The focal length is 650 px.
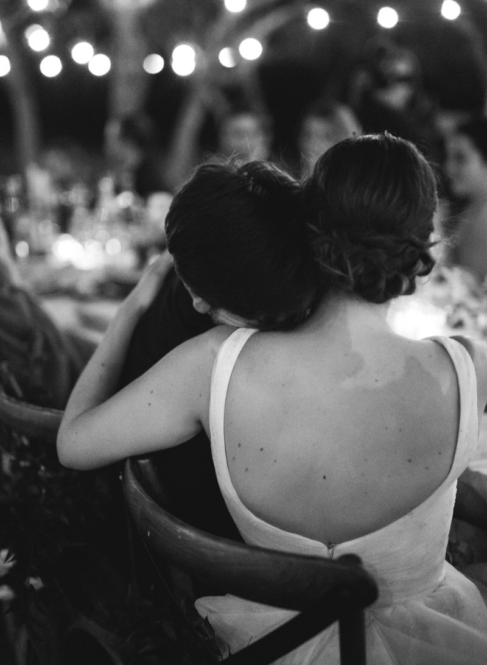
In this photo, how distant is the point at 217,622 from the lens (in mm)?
1080

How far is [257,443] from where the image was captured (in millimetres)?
970

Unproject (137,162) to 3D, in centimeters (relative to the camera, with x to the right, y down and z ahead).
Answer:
(-88, -141, 536)

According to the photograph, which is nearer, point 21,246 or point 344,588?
point 344,588

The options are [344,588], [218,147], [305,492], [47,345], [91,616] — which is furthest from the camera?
[218,147]

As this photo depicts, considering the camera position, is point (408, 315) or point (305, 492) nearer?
point (305, 492)

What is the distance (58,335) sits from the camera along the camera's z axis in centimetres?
252

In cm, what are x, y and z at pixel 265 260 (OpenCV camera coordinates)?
(3, -10, 92)

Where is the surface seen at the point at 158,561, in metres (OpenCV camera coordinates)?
(-0.15, 0.39, 1.11)

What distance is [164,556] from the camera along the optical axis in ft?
2.91

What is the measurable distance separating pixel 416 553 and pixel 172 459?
16.8 inches

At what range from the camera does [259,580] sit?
2.56 feet

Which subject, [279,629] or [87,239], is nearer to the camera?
[279,629]

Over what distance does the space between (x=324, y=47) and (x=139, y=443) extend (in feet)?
24.5

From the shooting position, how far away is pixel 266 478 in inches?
38.7

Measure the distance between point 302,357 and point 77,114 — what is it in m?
8.12

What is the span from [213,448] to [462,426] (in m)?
0.38

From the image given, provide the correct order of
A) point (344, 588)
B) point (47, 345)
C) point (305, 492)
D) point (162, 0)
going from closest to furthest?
point (344, 588) → point (305, 492) → point (47, 345) → point (162, 0)

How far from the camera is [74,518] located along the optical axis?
1325 mm

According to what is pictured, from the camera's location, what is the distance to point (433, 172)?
103 centimetres

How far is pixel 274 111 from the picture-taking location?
8078 mm

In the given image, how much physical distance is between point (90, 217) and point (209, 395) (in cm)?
335

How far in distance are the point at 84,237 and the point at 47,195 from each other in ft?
2.24
